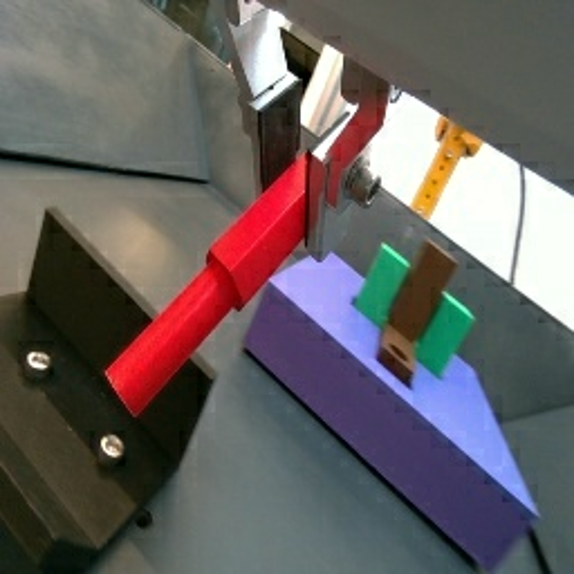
Q: How big is the depth gap between pixel (x=171, y=155) and the fixture at (x=90, y=427)? No need to be exact.
A: Pixel (x=171, y=155) is farther by 36 cm.
Q: At what distance from the camera does pixel (x=191, y=198) appear? No need to be exact.
A: I'd estimate 51 cm.
Q: Say the depth of pixel (x=539, y=274). No need to be exact.
A: 91 cm or so.
Q: What is the Euclidean distance between the fixture at (x=90, y=427) and pixel (x=290, y=489)? No need to be exact.
A: The distance is about 12 cm.
Q: I want to know how far pixel (x=171, y=155) is from pixel (x=552, y=303). No need to be exact.
A: 98 cm or so.
Q: What's the straight distance from pixel (x=539, y=274) over to pixel (x=191, y=198)? No need to be exact.
A: Approximately 91 cm.
Q: Depth reading at pixel (x=552, y=303)? No need to be exact.
A: Approximately 91 cm.
